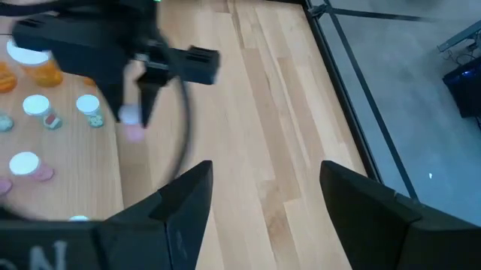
forward gap from the gripper tips along the approach axis to the small pink bottle located at 27,166 (millimeters) = 149
sideways move to the small pink bottle located at 27,166 (millimeters) = left: 257
